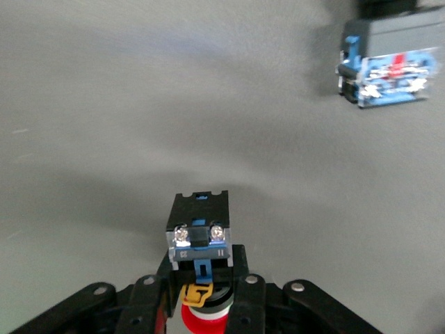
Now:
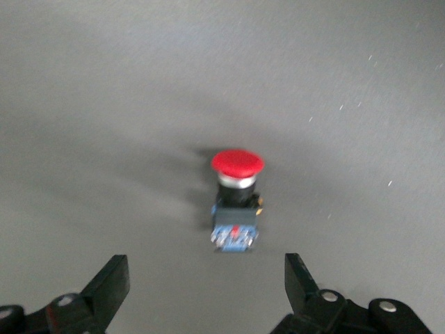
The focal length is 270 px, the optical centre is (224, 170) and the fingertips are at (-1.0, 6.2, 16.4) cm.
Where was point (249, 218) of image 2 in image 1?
[426, 34]
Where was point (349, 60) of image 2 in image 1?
out of view
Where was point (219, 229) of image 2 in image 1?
[370, 67]
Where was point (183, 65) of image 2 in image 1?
out of view
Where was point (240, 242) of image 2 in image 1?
[404, 87]
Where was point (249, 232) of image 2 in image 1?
[421, 64]
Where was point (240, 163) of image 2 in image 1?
out of view
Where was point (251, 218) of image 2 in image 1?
[428, 33]
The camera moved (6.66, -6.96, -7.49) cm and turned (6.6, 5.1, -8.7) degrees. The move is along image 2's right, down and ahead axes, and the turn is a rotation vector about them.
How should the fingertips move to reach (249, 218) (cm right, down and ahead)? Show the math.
In image 1: (426, 34)
Lens distortion: small
With the camera's turn undone = (426, 34) rotated by (-6.6, -5.1, 8.7) degrees = (397, 104)
Disparity in x = 397 - 249 = 148 px
Pixels from centre = 397 - 224 = 173 px
Depth = (focal length · move right - pixels from centre · move ahead) / disparity = (270 · 6.66 - 173 · (-7.49)) / 148 = (1798.2 - (-1295.77)) / 148 = 3093.97 / 148 = 20.9 cm
Right of the camera = (x - centre x) · depth / focal length = (249 - 224) · 20.9 / 270 = 1.9 cm
Down from the camera = (y - centre y) · depth / focal length = (218 - 170) · 20.9 / 270 = 3.7 cm
Offset = (right, down, depth) - fingertips = (1.9, 3.7, 20.9) - (-1.0, 6.2, 16.4) = (2.9, -2.5, 4.5) cm
Between the fingers? no
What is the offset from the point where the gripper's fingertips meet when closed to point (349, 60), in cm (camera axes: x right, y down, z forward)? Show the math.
In image 1: out of view, so can't triangulate
Depth by eye ≈ 19.7 cm
Right of the camera = (x - centre x) · depth / focal length = (349 - 224) · 19.7 / 270 = 9.1 cm
Down from the camera = (y - centre y) · depth / focal length = (60 - 170) · 19.7 / 270 = -8.0 cm
Offset = (right, down, depth) - fingertips = (9.1, -8.0, 19.7) - (-1.0, 6.2, 16.4) = (10.1, -14.2, 3.3) cm
Between the fingers? no
